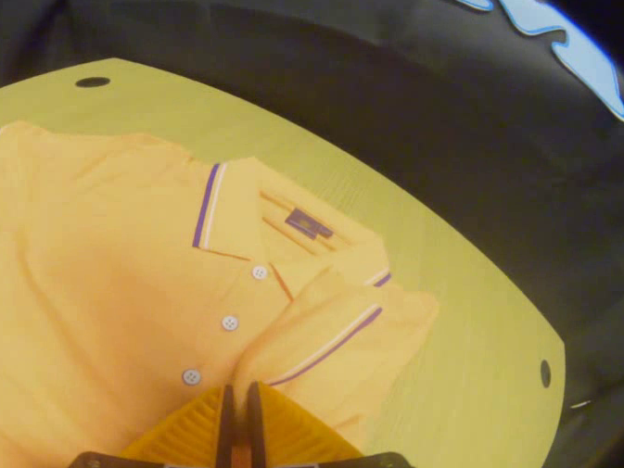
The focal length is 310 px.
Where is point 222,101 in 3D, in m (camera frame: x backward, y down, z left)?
(-0.415, -0.243, 0.128)

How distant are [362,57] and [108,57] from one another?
53.4cm

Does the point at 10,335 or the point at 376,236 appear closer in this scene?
the point at 10,335

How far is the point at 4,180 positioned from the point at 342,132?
43.6 cm

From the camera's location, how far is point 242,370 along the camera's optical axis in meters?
0.14

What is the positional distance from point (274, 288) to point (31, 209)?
0.19 meters

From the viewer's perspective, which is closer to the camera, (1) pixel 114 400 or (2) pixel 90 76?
(1) pixel 114 400

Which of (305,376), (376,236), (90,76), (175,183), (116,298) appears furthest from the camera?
(90,76)

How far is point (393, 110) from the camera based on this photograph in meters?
0.39

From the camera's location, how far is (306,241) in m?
0.25

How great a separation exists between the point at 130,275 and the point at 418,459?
0.25 metres

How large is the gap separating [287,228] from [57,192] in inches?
7.37

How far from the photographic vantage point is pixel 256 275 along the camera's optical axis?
19.3 cm

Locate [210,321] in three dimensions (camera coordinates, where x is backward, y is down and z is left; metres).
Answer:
(-0.154, 0.056, 0.056)

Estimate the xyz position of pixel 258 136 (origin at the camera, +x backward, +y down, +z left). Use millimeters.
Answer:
(-367, -146, 64)

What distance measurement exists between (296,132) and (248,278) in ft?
1.05

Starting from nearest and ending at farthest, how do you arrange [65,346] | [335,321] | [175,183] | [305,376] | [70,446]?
[70,446] < [65,346] < [305,376] < [335,321] < [175,183]

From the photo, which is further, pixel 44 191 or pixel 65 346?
pixel 44 191

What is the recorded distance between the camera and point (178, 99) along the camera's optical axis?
1.208 feet

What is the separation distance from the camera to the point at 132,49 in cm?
42.9

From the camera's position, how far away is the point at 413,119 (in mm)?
389

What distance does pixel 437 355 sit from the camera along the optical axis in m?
0.23

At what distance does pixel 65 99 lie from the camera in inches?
10.45
